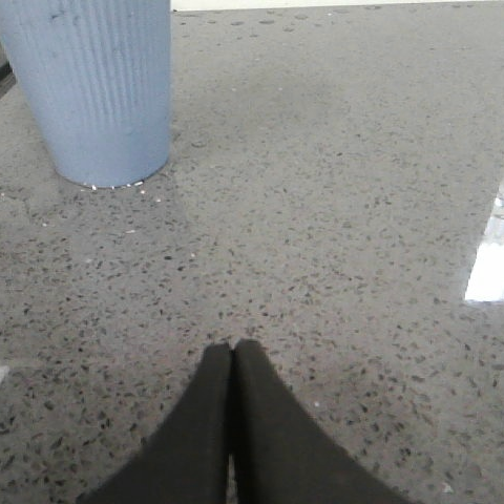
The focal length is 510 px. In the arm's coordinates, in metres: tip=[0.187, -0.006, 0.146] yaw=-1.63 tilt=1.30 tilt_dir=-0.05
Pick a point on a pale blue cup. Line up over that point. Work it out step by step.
Pale blue cup: pixel (97, 88)
Where the gripper would land: (247, 456)
Error right in the picture: about -0.052 m
Error up in the picture: about 0.129 m
Picture right, in the arm's axes = (cos(yaw), sin(yaw)) = (cos(-1.63), sin(-1.63)) = (-0.059, -0.998)
Picture up, in the arm's axes = (-sin(yaw), cos(yaw)) = (0.998, -0.059)
Move = error right * picture right + error up * picture up = -0.052 * (-0.059, -0.998) + 0.129 * (0.998, -0.059) = (0.132, 0.044) m
Goal = tip + move = (0.187, -0.006) + (0.132, 0.044) = (0.319, 0.038) m
Length of the move = sqrt(0.132^2 + 0.044^2) = 0.139 m
Lined up to begin with (within 0.02 m)? 0.139 >= 0.02, so no
